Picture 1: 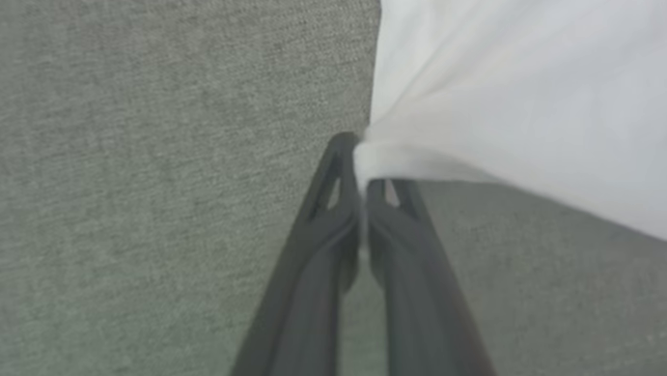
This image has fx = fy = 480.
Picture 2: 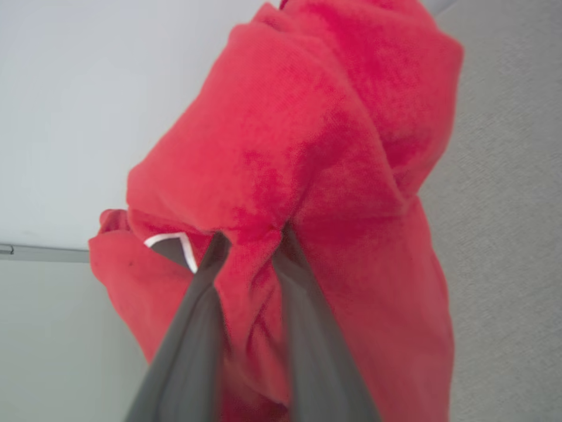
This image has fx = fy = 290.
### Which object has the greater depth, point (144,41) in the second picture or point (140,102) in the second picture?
point (140,102) in the second picture

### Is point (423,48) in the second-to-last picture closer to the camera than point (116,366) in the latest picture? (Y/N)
Y

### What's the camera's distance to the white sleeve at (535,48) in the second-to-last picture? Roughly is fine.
about 122 millimeters

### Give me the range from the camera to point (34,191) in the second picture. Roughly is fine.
about 461 millimeters

